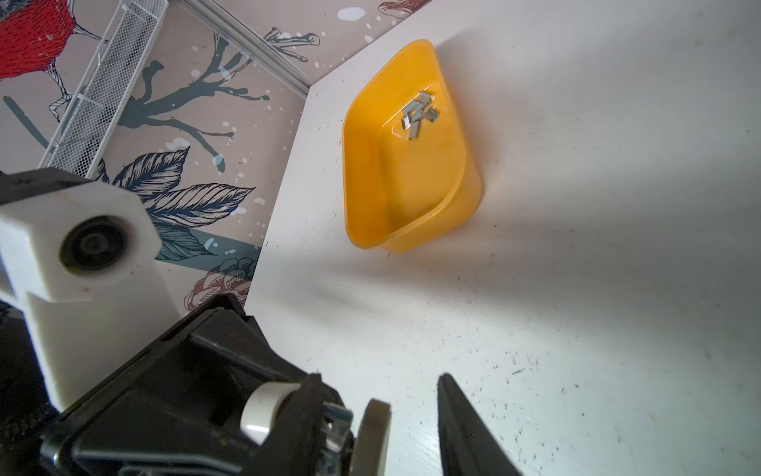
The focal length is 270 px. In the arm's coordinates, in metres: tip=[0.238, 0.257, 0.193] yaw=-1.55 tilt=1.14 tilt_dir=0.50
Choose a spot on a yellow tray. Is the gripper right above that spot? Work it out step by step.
Yellow tray: at (411, 206)
Where the gripper would land: (537, 380)
Error right in the image ~ -0.100 m
Error up in the image ~ 0.190 m
Image right, in the arm's axes = (cos(yaw), sin(yaw)) = (cos(-1.55), sin(-1.55)) = (0.021, -1.000)
Image up, in the arm's axes = (-sin(yaw), cos(yaw)) = (1.000, 0.021)
Move = error right * image right + error up * image up = -0.100 * (0.021, -1.000) + 0.190 * (1.000, 0.021) = (0.188, 0.104) m
Goal = tip + move = (0.238, 0.257) + (0.188, 0.104) = (0.426, 0.361) m
Distance to move = sqrt(0.188**2 + 0.104**2) = 0.215 m
Lined up (within 0.02 m)? 0.215 >= 0.02, so no
